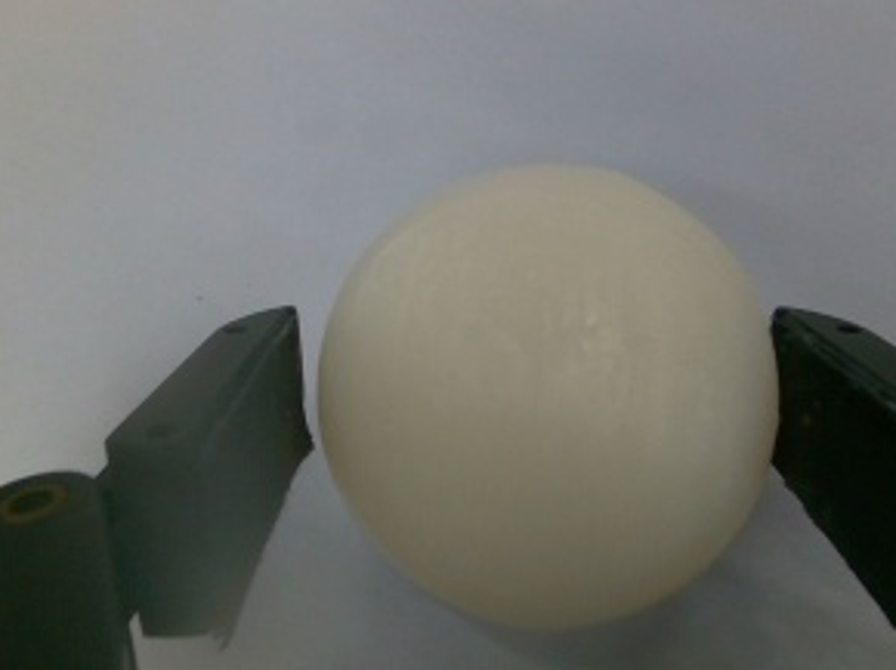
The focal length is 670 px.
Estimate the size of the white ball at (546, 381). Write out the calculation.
Actual size ≈ 5.7 cm
Edge pixels: (546, 168), (546, 628)
Size in pixels = 628 - 168 = 460 px
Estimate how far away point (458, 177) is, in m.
0.139
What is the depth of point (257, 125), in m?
0.148
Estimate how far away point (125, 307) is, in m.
0.140
